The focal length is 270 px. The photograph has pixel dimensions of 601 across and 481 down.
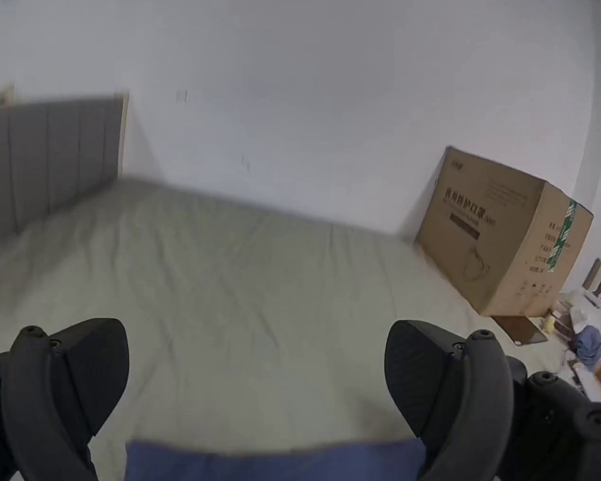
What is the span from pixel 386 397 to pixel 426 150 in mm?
1080

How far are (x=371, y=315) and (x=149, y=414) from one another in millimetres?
550

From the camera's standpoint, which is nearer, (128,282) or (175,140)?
(128,282)

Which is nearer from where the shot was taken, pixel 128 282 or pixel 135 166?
pixel 128 282

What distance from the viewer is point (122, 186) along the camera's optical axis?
3.033ft

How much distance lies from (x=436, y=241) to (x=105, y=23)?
184.3 cm

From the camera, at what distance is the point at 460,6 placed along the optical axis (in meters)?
0.812

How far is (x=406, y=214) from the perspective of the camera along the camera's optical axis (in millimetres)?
1292

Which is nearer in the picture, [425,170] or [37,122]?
[37,122]

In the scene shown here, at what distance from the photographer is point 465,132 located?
3.685 feet

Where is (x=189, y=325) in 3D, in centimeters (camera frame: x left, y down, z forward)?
(21.1, 17.4, 48.4)

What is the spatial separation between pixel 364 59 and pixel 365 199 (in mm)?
624

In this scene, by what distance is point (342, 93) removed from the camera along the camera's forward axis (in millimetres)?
999

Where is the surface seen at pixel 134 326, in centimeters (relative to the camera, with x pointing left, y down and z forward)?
(30.3, 17.5, 42.9)

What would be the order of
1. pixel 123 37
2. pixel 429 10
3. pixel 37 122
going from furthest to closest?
pixel 429 10, pixel 123 37, pixel 37 122

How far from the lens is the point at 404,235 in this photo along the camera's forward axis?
1347mm

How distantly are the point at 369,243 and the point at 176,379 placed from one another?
0.912 metres

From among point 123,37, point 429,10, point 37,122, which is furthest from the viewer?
point 429,10

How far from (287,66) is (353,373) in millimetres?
1061

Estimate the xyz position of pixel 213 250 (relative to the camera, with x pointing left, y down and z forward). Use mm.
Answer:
(249, 32, 746)

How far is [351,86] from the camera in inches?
38.93

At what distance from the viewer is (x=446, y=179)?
1.157 meters

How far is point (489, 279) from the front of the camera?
81.7 centimetres
